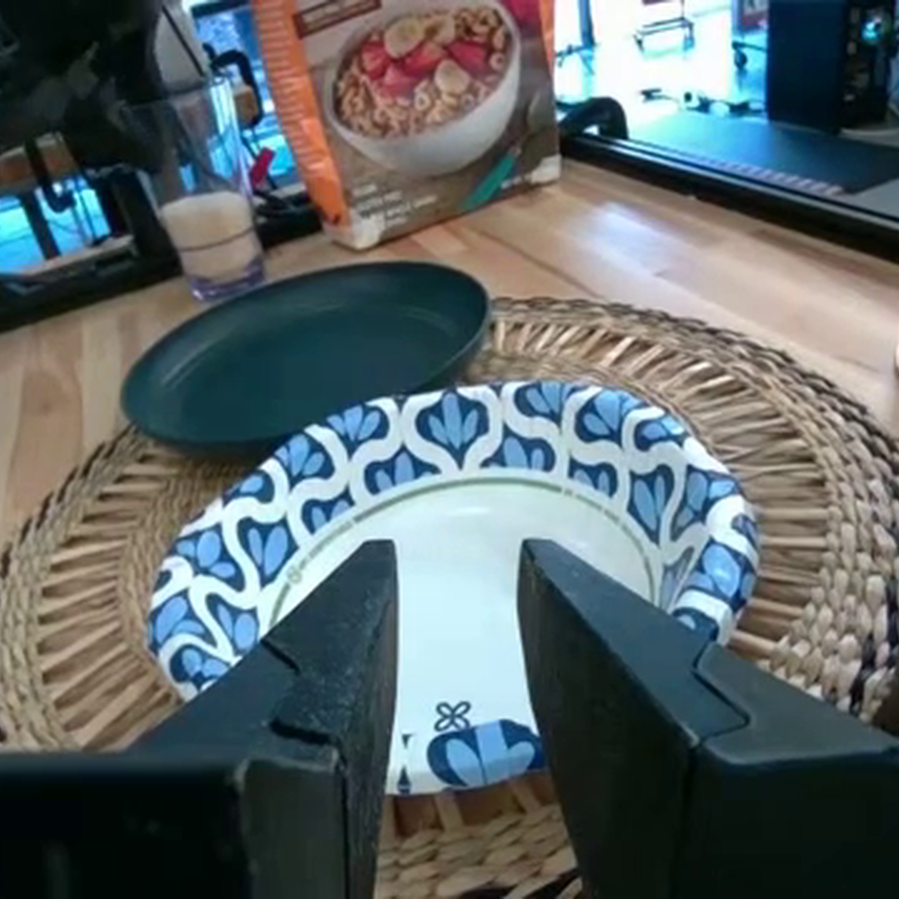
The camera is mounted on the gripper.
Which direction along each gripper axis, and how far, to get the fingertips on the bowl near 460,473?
1.7 centimetres to the right / 6.4 centimetres down / 19.7 centimetres forward

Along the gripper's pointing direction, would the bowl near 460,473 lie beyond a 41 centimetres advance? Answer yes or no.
No

